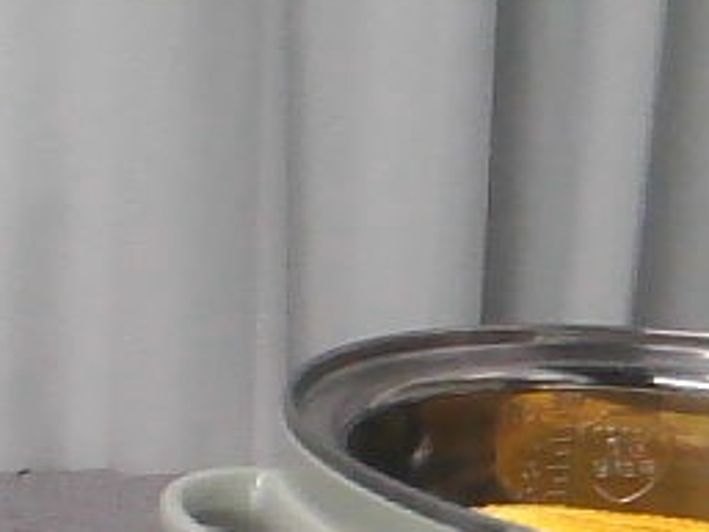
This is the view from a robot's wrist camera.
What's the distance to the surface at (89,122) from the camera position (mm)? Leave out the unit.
682
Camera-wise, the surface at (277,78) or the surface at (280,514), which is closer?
surface at (280,514)
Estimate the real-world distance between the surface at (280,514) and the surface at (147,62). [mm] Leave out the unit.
410
